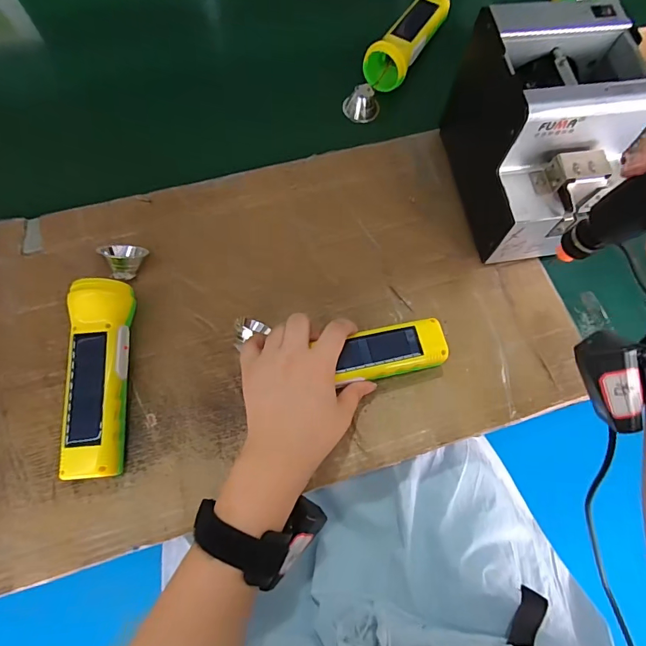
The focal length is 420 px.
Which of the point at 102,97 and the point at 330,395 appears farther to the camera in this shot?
the point at 102,97

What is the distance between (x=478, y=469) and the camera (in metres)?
0.420

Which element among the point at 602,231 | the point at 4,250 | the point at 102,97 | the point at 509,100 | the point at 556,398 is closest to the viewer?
the point at 602,231

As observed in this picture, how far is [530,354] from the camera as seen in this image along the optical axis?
404mm

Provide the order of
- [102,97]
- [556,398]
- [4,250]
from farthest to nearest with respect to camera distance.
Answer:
1. [102,97]
2. [4,250]
3. [556,398]

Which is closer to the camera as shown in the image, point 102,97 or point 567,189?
point 567,189

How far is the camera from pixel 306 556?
0.415 metres

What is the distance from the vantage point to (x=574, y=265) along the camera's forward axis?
435 mm

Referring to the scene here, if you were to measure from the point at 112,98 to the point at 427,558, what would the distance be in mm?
928

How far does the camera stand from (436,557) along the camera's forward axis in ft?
1.275

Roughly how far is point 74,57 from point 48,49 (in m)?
0.037

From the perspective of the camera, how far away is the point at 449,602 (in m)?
0.370

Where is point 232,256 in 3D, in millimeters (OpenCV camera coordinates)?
(-91, -67, 436)

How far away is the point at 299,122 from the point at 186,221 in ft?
2.271

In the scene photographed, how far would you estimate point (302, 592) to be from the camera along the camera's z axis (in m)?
0.392

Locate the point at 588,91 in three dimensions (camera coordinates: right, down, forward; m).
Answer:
(0.212, -0.184, 0.330)

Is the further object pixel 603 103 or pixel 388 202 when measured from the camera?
pixel 388 202

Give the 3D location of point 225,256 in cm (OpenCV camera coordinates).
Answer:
(-9.9, -6.8, 43.7)

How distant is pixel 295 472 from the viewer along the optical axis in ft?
0.997

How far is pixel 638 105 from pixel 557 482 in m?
0.447

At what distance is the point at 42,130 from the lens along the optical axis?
0.780 metres

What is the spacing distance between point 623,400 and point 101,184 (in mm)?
936

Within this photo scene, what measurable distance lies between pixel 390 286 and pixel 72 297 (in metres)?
0.289
